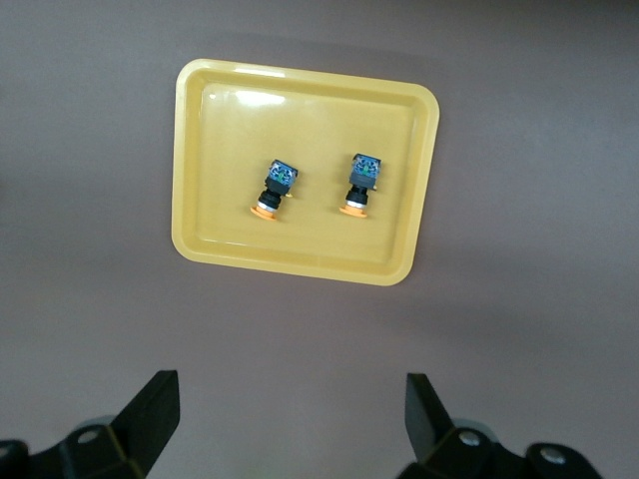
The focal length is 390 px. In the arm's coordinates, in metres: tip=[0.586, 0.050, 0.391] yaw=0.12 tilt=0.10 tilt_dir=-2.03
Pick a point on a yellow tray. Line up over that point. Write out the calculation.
Yellow tray: pixel (245, 115)
Where the gripper would land: (327, 227)
Gap right in the picture ≈ -0.108 m
Gap up in the picture ≈ 0.155 m
Picture right, in the arm's axes = (cos(yaw), sin(yaw)) = (cos(0.12), sin(0.12)) = (0.993, 0.120)
Picture up, in the arm's axes = (-sin(yaw), cos(yaw)) = (-0.120, 0.993)
Move = gap right · picture right + gap up · picture up = -0.108 · (0.993, 0.120) + 0.155 · (-0.120, 0.993) = (-0.126, 0.141) m
Goal = tip + move = (0.586, 0.050) + (-0.126, 0.141) = (0.460, 0.191) m
Length of the move = √((-0.126)² + 0.141²) = 0.189 m
Lined up before the move (within 0.02 m)? 0.189 ≥ 0.02, so no
